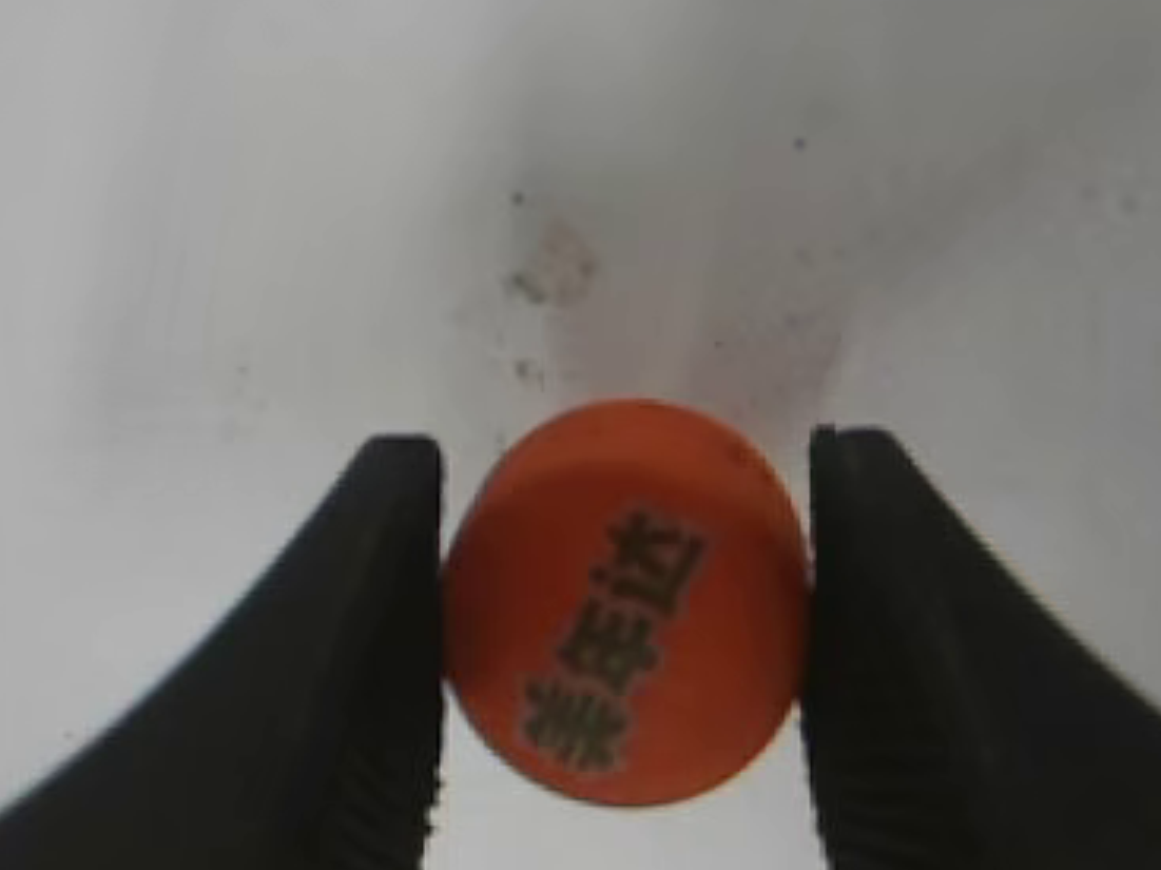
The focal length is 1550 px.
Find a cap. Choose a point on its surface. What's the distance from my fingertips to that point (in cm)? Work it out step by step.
Where the fingertips would meet: pixel (631, 558), depth ≈ 12.1 cm
Cap: pixel (631, 605), depth ≈ 11.1 cm
Forward = object depth - fingertip depth = 11.1 - 12.1 = -1.0 cm
Right of the fingertips ≈ 0.0 cm
Down from the fingertips ≈ 0.1 cm
Total distance = √(forward² + right² + down²) = √((-1.0)² + 0.0² + 0.1²) = 1.0 cm
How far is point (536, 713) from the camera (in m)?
0.11
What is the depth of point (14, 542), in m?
0.16
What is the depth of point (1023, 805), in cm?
7.3
